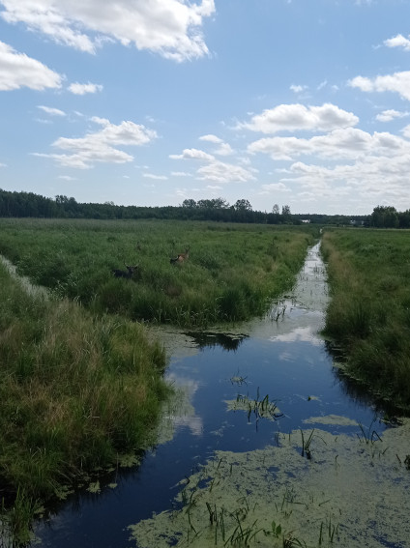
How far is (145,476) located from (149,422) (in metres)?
1.19

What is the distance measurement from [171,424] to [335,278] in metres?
15.8

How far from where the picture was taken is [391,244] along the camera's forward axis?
37703mm

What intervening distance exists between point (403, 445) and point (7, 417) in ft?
16.5

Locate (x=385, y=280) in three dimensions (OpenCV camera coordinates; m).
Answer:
(6.18, 0.23, 16.05)

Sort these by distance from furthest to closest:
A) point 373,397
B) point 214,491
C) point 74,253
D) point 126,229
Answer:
point 126,229 > point 74,253 > point 373,397 > point 214,491

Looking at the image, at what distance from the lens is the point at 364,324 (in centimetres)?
1084

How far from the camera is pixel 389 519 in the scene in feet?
15.3

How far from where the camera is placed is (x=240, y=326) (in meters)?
12.5

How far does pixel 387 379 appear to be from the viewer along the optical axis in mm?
8220

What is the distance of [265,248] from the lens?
98.7ft

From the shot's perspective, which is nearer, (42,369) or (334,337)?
(42,369)

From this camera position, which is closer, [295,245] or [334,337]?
[334,337]

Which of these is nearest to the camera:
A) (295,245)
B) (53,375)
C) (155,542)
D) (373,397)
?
(155,542)

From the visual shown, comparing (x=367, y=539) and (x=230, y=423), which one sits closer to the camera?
(x=367, y=539)

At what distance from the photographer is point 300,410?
7.39 m

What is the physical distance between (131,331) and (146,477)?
13.1 feet

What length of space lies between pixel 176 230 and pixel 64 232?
12.8 m

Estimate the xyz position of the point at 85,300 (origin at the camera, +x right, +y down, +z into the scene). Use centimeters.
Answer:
(-345, 76, 1360)

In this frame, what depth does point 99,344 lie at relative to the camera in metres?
7.65

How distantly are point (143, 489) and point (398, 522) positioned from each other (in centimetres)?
262

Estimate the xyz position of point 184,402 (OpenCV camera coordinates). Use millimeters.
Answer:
(-332, 2056, 7548)

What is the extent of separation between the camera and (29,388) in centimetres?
605
